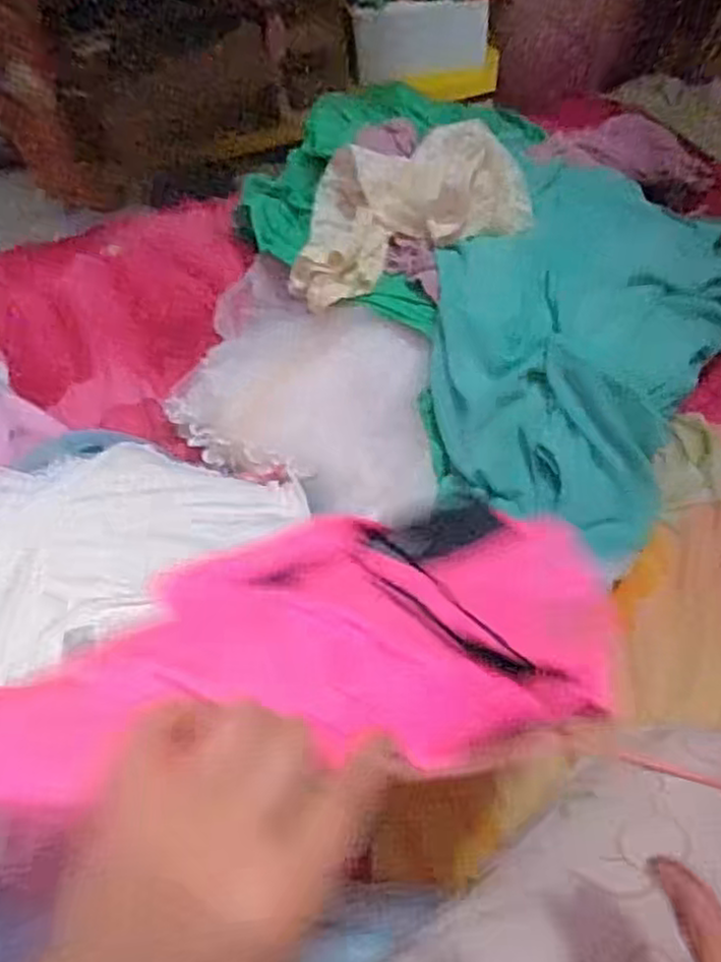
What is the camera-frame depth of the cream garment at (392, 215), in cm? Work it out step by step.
Edge pixels: (288, 284), (527, 184)
Real size parallel to the image plane ≈ 25.3 cm
Size in pixels = √((527 − 288)² + (284 − 184)²) = 259 px
Focal length ≈ 740 px
Distance = focal length × real size ÷ size in pixels = 740 × 25.3 ÷ 259 = 72.3 cm
